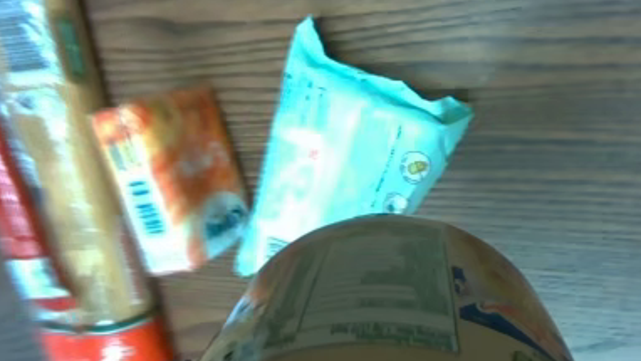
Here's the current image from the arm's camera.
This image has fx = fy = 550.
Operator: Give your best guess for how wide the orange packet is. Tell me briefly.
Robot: The breadth of the orange packet is about 2.1 inches.
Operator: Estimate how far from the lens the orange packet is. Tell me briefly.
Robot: From the viewpoint of this photo, the orange packet is 8.8 inches away.
